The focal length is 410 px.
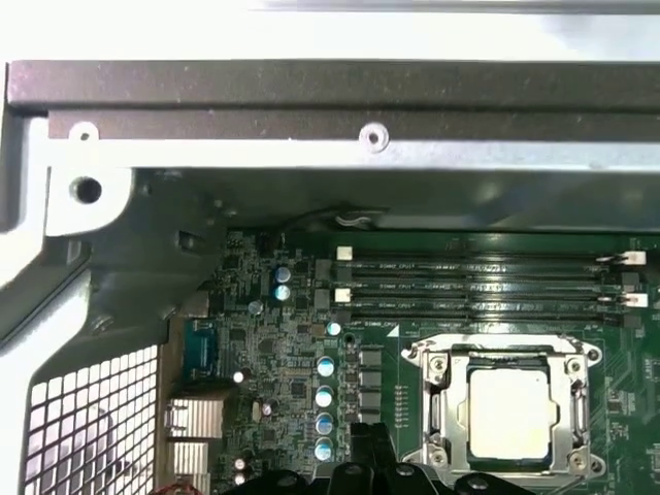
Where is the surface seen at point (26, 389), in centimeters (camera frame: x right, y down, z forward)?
(-6.0, 2.7, 8.0)

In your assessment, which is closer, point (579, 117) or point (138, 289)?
point (579, 117)

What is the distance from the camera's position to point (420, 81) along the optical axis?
6.7cm

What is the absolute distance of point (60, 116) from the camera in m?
0.069

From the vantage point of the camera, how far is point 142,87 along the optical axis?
0.223 feet

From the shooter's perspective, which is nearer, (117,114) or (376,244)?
(117,114)

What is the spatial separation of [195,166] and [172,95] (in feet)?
0.041

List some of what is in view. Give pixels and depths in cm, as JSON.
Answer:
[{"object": "cpu cover", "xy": [440, 404], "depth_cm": 20.3}]

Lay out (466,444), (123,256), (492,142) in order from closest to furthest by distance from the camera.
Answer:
(492,142)
(123,256)
(466,444)

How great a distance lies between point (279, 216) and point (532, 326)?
0.141 m

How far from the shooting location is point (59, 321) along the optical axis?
8.0 cm

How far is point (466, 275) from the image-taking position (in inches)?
8.35

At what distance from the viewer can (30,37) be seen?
74 mm

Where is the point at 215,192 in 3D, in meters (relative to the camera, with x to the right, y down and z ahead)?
(-0.040, -0.021, 0.140)

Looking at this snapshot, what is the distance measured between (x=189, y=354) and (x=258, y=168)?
0.524 ft

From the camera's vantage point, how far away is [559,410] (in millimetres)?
201

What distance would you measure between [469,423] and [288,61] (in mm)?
192

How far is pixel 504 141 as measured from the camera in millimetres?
67
